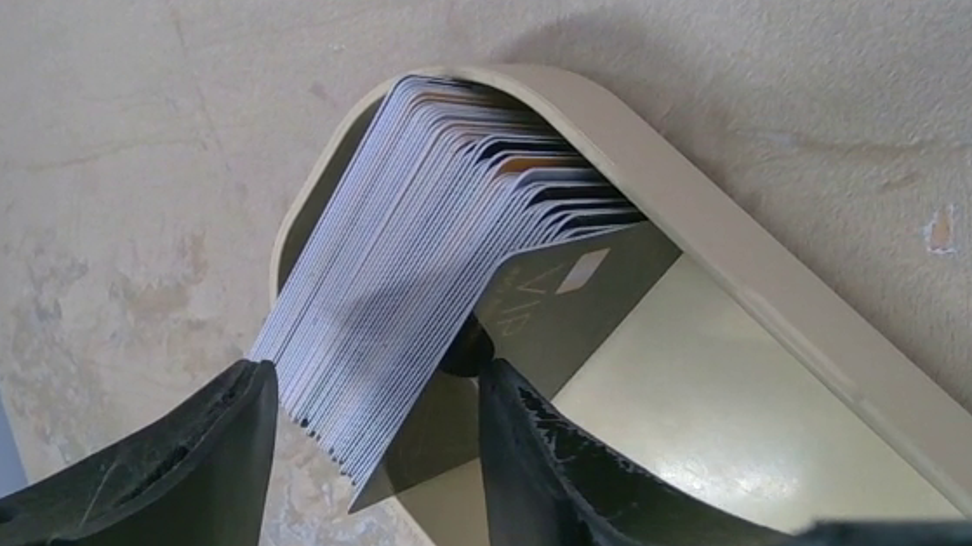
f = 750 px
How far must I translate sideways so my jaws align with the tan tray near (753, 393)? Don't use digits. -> eighty-five millimetres right
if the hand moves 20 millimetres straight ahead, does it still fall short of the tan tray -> no
